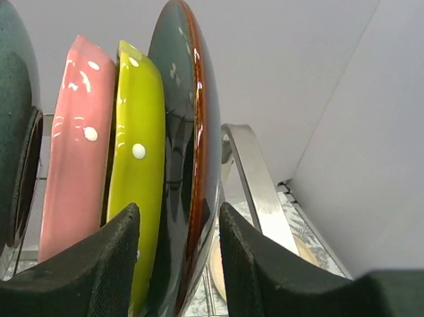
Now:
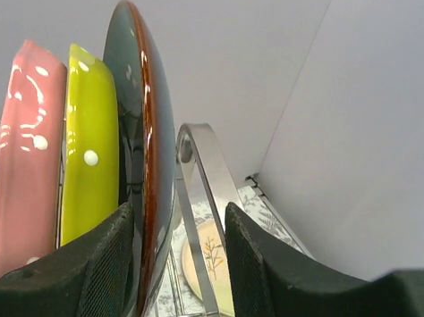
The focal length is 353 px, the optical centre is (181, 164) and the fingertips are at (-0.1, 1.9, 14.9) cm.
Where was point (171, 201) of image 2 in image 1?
[216, 199]
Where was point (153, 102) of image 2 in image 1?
[204, 98]
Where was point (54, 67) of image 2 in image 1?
[104, 62]
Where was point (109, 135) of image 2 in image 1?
[156, 130]
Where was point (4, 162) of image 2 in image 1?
[57, 150]
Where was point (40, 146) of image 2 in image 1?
[90, 138]
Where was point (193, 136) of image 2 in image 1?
[233, 136]
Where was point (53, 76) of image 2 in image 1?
[103, 70]
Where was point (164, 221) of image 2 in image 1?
[207, 217]
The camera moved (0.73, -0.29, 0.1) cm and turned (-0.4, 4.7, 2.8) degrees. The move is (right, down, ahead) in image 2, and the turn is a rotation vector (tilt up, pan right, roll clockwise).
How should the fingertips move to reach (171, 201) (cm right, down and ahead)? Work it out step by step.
Match in image 1: (216, 199)
Lens distortion: small
Without the rotation = (216, 199) rotated by (0.4, -4.7, -2.8) degrees = (189, 195)
Parallax in x = 189 - 171 = 18 px
Pixels from centre = 189 - 181 = 8 px
Depth = (focal length × move right - pixels from centre × move ahead) / parallax = (353 × 0.73 - 8 × 0.1) / 18 = (257.69 - 0.8) / 18 = 256.89 / 18 = 14.3 cm
Right of the camera = (x - centre x) × depth / focal length = (171 - 181) × 14.3 / 353 = -0.4 cm
Down from the camera = (y - centre y) × depth / focal length = (201 - 164) × 14.3 / 353 = 1.5 cm
From the fingertips = (right, down, depth) - fingertips = (-0.4, 1.5, 14.3) - (-0.1, 1.9, 14.9) = (-0.3, -0.4, -0.6) cm
Between the fingers? yes
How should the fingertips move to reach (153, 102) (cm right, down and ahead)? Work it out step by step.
Match in image 1: (204, 98)
Lens distortion: small
Without the rotation = (204, 98) rotated by (0.4, -4.7, -2.8) degrees = (172, 95)
Parallax in x = 172 - 153 = 19 px
Pixels from centre = 172 - 181 = -9 px
Depth = (focal length × move right - pixels from centre × move ahead) / parallax = (353 × 0.73 - (-9) × 0.1) / 19 = (257.69 - (-0.9)) / 19 = 258.59 / 19 = 13.6 cm
Right of the camera = (x - centre x) × depth / focal length = (153 - 181) × 13.6 / 353 = -1.1 cm
Down from the camera = (y - centre y) × depth / focal length = (102 - 164) × 13.6 / 353 = -2.4 cm
From the fingertips = (right, down, depth) - fingertips = (-1.1, -2.4, 13.6) - (-0.1, 1.9, 14.9) = (-1.0, -4.3, -1.3) cm
Between the fingers? no
